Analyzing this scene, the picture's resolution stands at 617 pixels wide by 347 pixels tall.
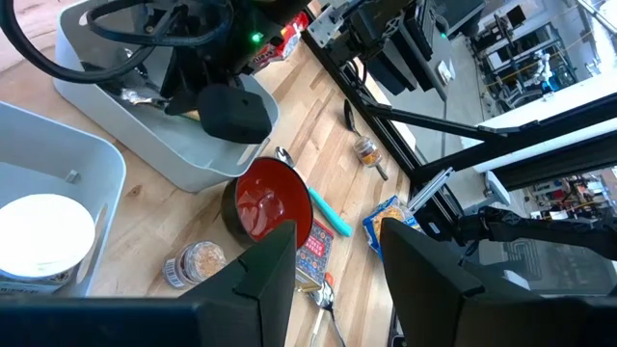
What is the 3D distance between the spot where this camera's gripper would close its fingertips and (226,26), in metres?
0.205

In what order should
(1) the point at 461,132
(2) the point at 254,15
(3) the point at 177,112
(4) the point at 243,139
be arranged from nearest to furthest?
1. (2) the point at 254,15
2. (4) the point at 243,139
3. (3) the point at 177,112
4. (1) the point at 461,132

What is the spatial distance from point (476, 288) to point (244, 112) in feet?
0.748

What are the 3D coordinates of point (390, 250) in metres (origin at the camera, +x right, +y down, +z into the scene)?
(0.024, 0.022, 0.094)

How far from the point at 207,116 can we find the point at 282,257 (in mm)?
195

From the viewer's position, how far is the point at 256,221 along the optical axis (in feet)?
1.214

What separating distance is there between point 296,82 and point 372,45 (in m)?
0.167

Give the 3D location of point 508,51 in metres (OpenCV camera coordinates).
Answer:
(2.561, -1.622, 4.011)

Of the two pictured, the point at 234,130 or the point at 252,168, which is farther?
the point at 252,168

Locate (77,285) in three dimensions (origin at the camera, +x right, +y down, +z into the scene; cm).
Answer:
(-15.4, 7.2, 20.3)

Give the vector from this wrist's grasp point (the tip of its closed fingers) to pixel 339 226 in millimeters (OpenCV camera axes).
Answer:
(37, 63, 401)

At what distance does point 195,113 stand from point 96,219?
0.566 ft

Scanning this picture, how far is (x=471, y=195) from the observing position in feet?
10.421

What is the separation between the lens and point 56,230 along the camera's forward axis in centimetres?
16.6

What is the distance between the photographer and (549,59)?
3.826 metres

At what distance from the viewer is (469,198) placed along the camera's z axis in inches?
123.05

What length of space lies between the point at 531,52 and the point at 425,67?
3.895m

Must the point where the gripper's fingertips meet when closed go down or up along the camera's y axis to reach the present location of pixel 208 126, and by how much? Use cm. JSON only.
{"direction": "up", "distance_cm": 5.8}

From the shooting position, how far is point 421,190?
0.753 m

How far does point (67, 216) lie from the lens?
0.567 feet

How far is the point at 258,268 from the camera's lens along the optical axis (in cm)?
6.9

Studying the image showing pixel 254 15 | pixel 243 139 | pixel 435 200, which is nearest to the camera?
pixel 254 15

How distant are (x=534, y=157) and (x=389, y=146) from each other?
3.761 metres

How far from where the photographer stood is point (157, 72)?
0.364 meters

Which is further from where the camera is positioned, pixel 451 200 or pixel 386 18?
pixel 451 200

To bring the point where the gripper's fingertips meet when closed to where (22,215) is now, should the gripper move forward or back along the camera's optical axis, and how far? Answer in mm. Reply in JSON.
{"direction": "forward", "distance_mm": 48}

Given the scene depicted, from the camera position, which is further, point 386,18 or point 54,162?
point 386,18
